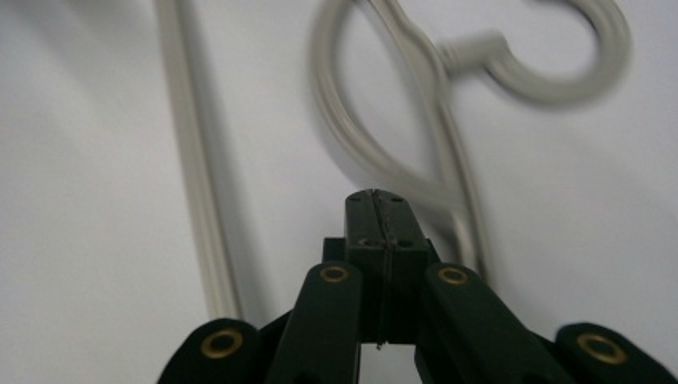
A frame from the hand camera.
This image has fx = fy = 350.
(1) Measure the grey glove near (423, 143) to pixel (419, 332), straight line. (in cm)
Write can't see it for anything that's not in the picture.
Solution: can't see it
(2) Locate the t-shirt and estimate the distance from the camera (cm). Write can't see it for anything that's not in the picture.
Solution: can't see it
